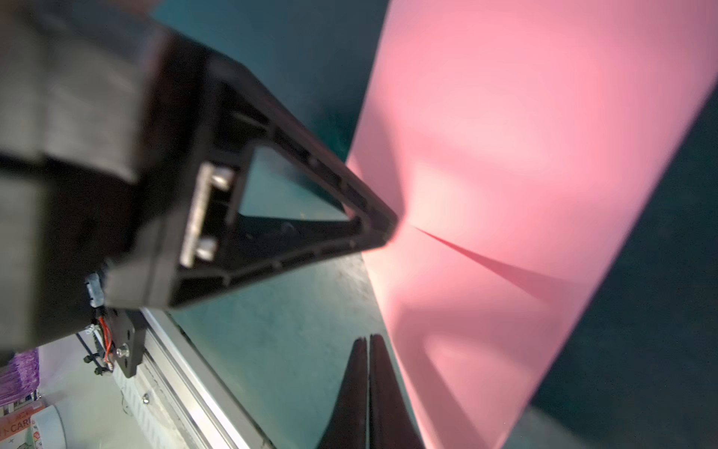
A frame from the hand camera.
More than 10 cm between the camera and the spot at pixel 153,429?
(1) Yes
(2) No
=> 1
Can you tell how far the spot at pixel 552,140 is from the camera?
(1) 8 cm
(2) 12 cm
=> 1
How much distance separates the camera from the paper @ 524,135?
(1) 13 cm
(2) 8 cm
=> 2
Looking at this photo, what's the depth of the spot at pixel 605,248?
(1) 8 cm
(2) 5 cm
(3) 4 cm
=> 1
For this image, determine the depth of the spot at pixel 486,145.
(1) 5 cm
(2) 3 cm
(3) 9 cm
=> 3
